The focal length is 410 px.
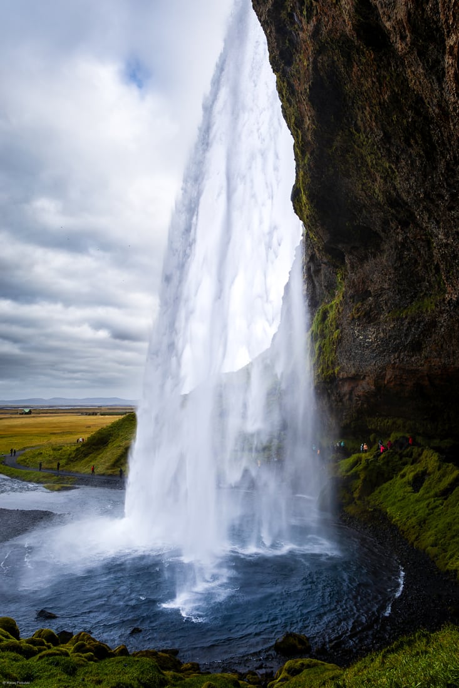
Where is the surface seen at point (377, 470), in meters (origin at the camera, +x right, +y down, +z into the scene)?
(13.82, 11.75, 38.22)

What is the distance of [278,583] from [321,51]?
31.4 m

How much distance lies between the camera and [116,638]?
1836 cm

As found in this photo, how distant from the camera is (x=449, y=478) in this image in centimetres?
3195

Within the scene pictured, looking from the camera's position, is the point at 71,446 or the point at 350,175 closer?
the point at 350,175

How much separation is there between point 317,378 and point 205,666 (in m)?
33.5

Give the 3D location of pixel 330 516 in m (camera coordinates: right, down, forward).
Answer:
(9.24, 15.77, 37.38)

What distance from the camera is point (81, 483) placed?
5891 centimetres

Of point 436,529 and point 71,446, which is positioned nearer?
point 436,529

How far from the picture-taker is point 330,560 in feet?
89.9

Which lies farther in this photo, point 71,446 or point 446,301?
point 71,446

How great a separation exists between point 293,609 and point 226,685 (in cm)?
849

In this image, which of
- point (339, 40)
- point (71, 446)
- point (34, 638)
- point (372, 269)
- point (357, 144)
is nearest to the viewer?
point (34, 638)

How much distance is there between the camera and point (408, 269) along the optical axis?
1235 inches

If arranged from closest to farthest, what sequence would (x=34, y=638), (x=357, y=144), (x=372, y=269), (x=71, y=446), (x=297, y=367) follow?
1. (x=34, y=638)
2. (x=357, y=144)
3. (x=372, y=269)
4. (x=297, y=367)
5. (x=71, y=446)

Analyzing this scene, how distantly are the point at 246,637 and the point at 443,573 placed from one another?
500 inches

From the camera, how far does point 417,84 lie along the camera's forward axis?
18.1 meters

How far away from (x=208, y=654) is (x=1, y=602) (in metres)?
12.0

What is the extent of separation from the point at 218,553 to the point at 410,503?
15706mm

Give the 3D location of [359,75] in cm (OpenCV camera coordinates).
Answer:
(714, -1482, 2261)

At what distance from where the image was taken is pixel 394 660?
43.1ft

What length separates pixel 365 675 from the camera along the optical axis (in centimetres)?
1193

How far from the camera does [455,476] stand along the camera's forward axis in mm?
31625
